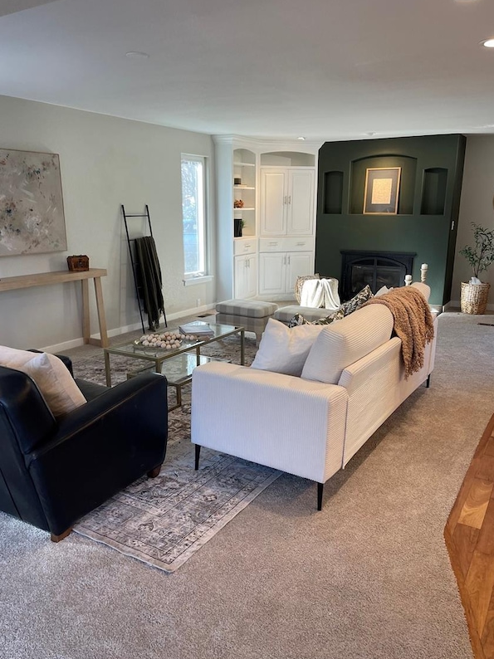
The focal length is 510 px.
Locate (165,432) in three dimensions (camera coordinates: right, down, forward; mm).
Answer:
(-443, 558, 2764)

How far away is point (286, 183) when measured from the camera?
786 cm

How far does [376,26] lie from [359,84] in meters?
1.28

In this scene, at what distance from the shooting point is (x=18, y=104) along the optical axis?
448 cm

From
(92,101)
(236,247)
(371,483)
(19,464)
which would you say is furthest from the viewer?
(236,247)

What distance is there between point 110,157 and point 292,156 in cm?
376

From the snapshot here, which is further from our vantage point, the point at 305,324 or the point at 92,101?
the point at 92,101

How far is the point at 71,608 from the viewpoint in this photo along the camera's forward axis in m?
1.91

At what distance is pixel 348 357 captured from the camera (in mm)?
2550

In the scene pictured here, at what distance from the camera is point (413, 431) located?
3.40 meters

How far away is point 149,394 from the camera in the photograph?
2.58m

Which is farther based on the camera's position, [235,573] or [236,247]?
[236,247]

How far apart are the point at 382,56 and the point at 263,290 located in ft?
17.2

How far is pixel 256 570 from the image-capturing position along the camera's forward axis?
211cm

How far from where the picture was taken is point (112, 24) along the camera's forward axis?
2.51 m

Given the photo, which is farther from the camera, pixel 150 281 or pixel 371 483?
pixel 150 281

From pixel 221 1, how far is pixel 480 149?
6.19 meters

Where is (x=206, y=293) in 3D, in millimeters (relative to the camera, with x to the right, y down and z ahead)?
(-586, -521, 7317)

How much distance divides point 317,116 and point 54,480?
448cm

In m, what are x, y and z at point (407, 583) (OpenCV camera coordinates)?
(0.65, 1.02, 2.04)

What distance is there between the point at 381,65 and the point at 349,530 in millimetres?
2767

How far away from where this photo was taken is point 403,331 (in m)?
3.28

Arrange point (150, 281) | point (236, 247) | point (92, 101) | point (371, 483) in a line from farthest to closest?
point (236, 247) → point (150, 281) → point (92, 101) → point (371, 483)
